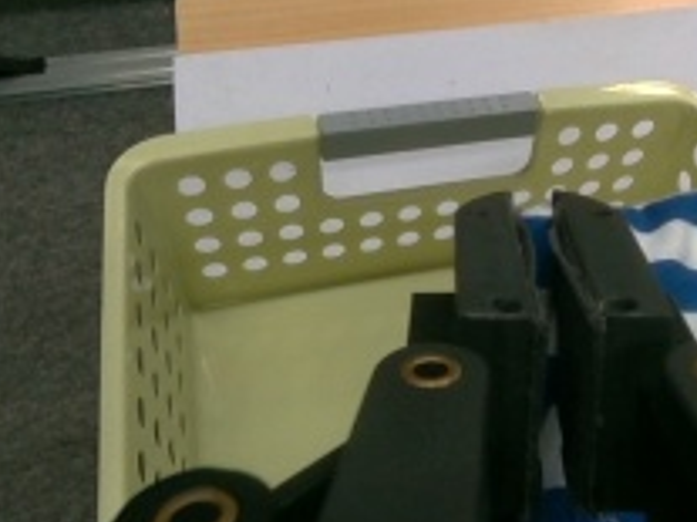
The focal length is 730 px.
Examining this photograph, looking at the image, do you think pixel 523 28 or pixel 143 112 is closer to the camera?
pixel 523 28

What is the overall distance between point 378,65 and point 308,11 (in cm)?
8.3

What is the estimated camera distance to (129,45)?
4.219ft

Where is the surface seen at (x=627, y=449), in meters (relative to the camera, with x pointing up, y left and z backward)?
(-0.021, -0.031, -0.078)

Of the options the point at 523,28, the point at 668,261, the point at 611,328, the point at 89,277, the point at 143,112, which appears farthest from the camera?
the point at 143,112

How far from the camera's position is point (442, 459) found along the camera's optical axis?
6.1 centimetres

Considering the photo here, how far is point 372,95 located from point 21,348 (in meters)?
0.765

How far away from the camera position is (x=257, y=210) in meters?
0.267

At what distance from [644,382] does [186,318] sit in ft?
0.769

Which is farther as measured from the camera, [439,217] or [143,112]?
[143,112]

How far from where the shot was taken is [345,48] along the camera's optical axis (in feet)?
1.271

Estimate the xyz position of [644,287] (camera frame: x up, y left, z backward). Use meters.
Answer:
(-0.003, -0.034, -0.081)

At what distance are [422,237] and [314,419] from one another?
81 mm

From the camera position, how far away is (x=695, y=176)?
0.855 feet

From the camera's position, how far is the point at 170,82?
4.053 ft

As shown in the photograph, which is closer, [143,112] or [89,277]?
[89,277]

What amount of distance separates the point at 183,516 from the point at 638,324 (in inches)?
1.89

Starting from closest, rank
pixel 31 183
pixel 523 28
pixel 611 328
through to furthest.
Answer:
1. pixel 611 328
2. pixel 523 28
3. pixel 31 183

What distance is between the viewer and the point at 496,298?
84 millimetres

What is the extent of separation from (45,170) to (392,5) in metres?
0.843

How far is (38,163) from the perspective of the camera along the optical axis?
1152 millimetres

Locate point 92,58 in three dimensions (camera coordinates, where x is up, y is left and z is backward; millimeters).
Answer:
(335, 415, -1258)

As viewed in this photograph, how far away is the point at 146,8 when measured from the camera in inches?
52.79
